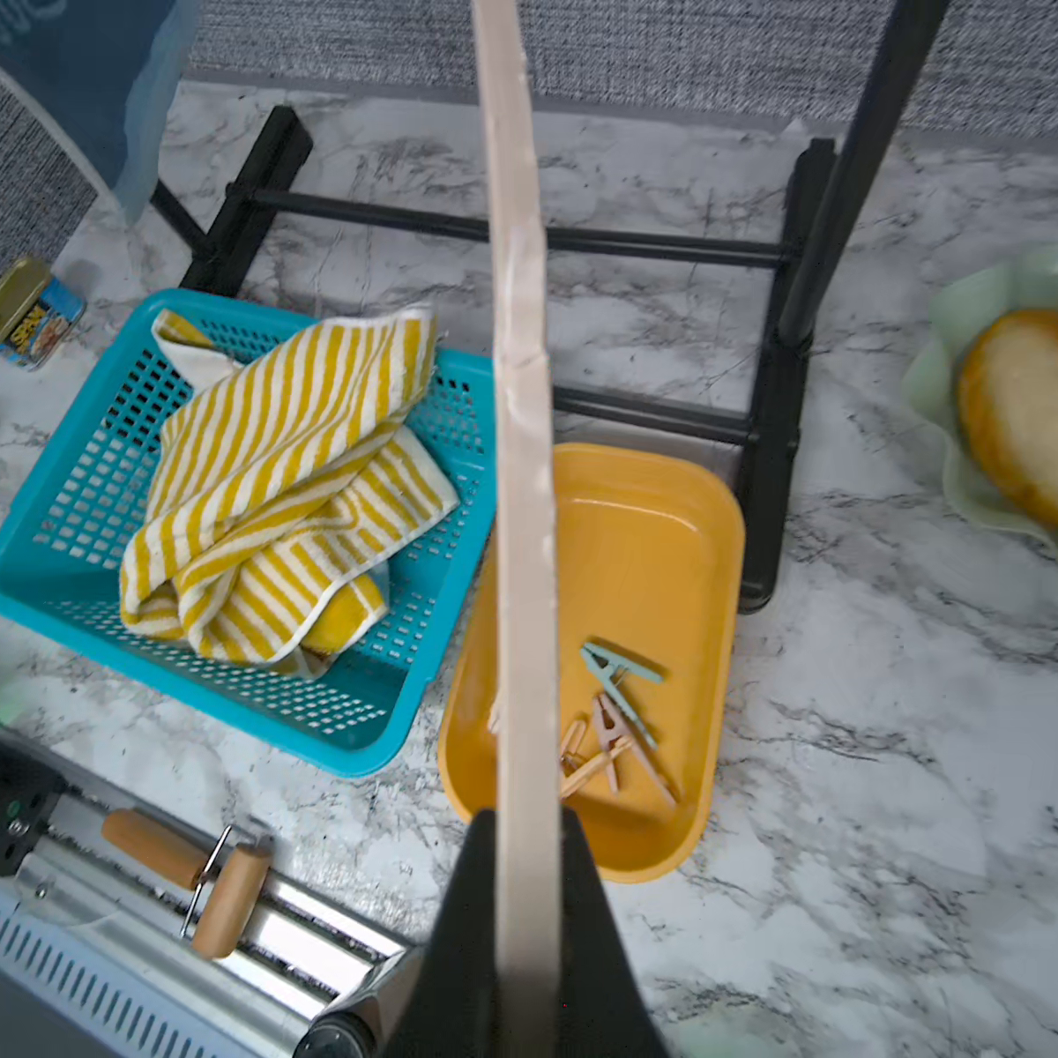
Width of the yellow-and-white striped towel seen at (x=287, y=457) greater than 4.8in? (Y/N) Y
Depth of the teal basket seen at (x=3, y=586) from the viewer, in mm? The teal basket seen at (x=3, y=586) sits about 427mm away.
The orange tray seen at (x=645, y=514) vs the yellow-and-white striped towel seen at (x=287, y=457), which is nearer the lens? Going with the yellow-and-white striped towel.
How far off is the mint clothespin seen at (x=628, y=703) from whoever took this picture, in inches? Roughly 16.1in from the viewpoint.
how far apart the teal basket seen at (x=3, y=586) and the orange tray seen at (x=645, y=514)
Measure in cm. Estimated: 47.4cm.
